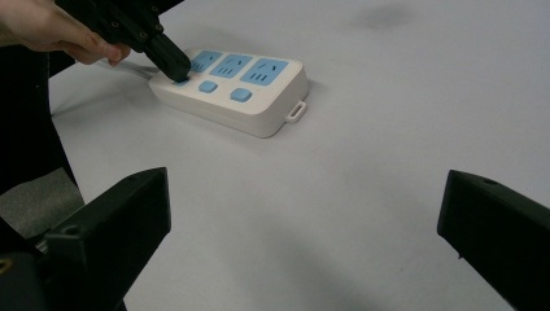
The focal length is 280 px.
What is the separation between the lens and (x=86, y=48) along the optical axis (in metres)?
0.261

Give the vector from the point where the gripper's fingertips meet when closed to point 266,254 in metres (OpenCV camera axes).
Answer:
(-0.014, 0.054, 0.058)

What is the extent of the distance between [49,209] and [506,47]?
1.429m

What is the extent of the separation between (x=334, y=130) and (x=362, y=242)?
9.0 centimetres

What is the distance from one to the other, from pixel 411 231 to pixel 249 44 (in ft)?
0.917

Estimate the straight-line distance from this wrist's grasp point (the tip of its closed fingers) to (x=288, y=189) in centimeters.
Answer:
8.4

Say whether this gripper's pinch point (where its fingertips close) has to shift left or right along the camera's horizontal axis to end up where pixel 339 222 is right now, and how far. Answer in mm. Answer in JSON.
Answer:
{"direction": "right", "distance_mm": 30}

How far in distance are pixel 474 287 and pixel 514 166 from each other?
7.5cm

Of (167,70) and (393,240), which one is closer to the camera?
(393,240)

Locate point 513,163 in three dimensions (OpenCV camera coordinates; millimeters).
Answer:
(136, 5, 159)

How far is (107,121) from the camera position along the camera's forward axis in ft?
1.083

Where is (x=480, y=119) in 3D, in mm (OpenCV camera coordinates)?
(135, -23, 183)

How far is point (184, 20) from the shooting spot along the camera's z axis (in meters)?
0.473

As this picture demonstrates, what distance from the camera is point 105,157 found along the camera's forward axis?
0.933 feet

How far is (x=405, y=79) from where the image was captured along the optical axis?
227 millimetres

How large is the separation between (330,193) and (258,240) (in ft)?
0.178

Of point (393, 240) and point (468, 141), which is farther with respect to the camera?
point (468, 141)

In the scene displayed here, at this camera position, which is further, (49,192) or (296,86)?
(49,192)

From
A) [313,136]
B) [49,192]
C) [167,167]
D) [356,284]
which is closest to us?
[356,284]

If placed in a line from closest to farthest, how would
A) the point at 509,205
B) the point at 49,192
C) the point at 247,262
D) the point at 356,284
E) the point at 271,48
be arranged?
the point at 509,205, the point at 356,284, the point at 247,262, the point at 271,48, the point at 49,192

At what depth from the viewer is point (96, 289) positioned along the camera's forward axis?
0.201 feet

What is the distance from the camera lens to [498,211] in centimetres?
6.9

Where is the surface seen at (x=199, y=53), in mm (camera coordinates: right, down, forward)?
(-81, -110, 304)

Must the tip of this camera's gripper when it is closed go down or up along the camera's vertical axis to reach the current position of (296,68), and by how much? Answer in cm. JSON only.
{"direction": "up", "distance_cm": 7.8}

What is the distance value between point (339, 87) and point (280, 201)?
0.385ft

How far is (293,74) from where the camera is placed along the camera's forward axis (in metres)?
0.227

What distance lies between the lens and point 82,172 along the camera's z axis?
0.917 feet
